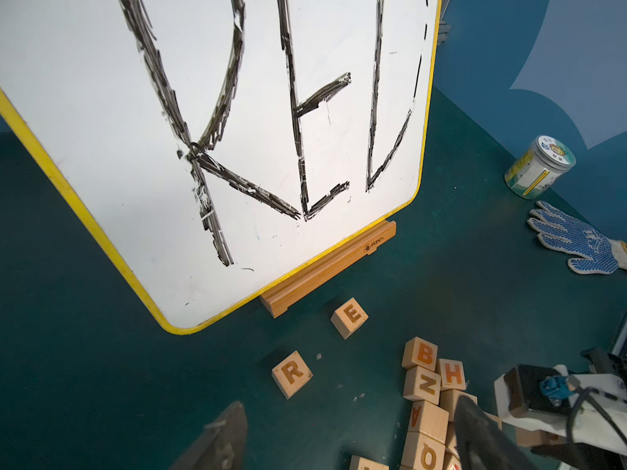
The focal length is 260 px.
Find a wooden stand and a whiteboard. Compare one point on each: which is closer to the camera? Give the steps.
Wooden stand: at (314, 275), depth ≈ 28.0 cm
Whiteboard: at (223, 126), depth ≈ 18.2 cm
Depths: 18.2 < 28.0
Closer: whiteboard
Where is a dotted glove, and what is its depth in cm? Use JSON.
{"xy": [565, 234], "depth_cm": 50.0}
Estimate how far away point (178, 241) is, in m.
0.194
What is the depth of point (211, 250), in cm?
21.3
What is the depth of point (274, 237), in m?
0.247
